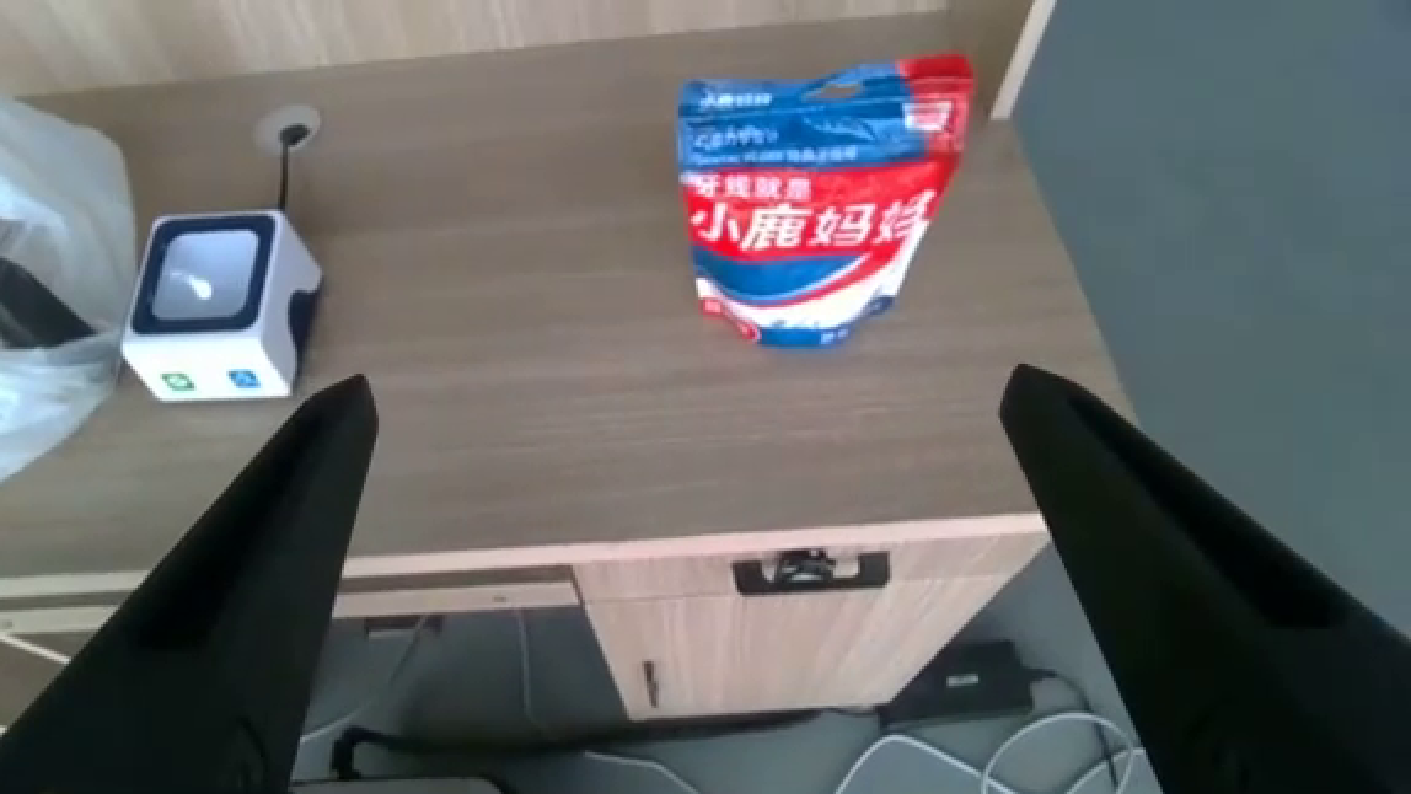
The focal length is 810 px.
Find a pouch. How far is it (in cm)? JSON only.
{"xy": [814, 202], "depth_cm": 43.9}
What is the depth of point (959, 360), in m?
0.525
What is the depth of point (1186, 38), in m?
1.837
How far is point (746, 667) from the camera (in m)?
0.813
